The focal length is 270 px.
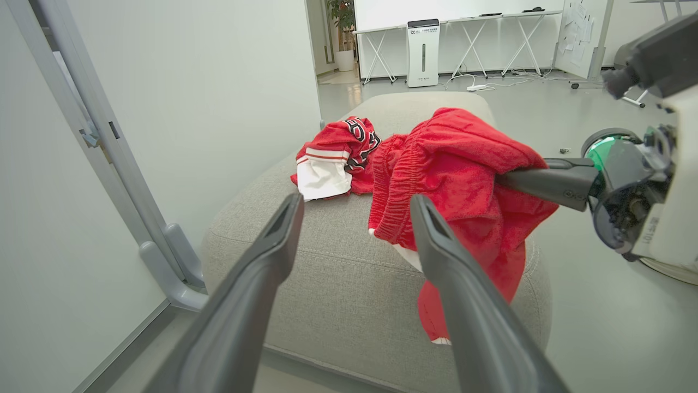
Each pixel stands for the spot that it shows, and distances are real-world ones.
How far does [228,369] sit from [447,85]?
3.726m

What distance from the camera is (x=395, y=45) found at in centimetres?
365.0

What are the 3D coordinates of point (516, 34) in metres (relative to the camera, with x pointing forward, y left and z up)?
(3.033, -1.957, 1.808)

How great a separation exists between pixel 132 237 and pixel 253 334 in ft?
2.201

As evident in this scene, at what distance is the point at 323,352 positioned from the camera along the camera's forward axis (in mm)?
420

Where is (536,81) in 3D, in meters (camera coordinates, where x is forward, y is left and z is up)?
(2.884, -2.081, 1.187)

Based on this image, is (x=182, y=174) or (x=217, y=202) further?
(x=217, y=202)

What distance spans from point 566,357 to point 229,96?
1.036 meters

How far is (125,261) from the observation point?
21.73 inches

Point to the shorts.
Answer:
(463, 179)

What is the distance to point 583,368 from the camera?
473mm

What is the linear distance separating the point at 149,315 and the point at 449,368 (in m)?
0.655

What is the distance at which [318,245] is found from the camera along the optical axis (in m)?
0.379

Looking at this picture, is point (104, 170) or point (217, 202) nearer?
point (104, 170)

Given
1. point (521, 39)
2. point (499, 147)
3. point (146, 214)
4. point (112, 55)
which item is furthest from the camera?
point (521, 39)

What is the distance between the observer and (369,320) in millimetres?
348

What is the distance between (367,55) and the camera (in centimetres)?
384.1

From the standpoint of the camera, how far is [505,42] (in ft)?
10.229
